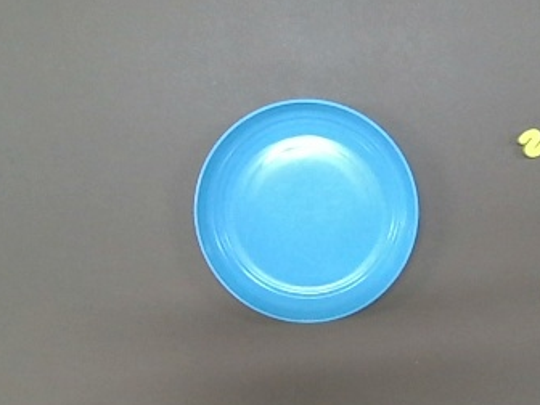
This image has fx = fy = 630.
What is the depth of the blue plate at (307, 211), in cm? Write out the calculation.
Actual span ≈ 19.6 cm
Edge pixels: (306, 100), (306, 322)
Span in the image = 322 - 100 = 222 px
Depth = focal length * actual span / span in the image = 630 * 19.6 / 222 = 55.6 cm
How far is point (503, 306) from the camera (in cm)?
58.3
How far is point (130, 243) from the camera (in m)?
0.580
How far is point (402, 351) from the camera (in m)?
0.592
